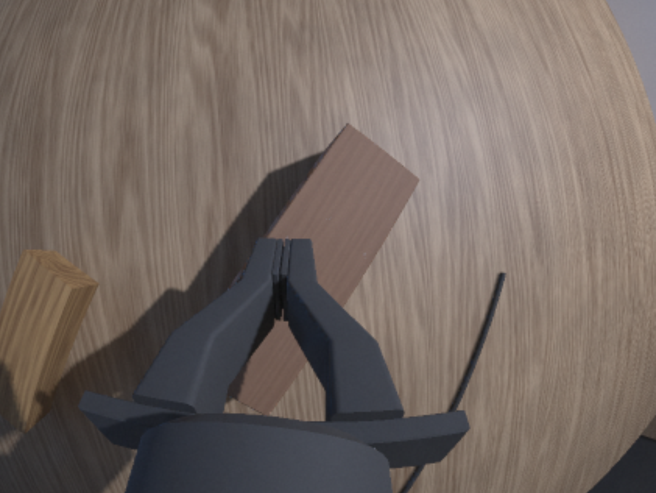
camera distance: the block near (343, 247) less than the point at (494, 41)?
Yes

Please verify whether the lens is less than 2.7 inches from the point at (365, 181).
No

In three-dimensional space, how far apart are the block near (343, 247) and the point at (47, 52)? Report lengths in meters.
Roughly 0.251 meters

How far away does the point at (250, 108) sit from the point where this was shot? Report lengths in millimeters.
Roughly 185 millimeters

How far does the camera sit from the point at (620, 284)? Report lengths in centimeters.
Roughly 29.4 centimeters

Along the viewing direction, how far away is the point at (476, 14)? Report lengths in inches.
Roughly 9.5 inches

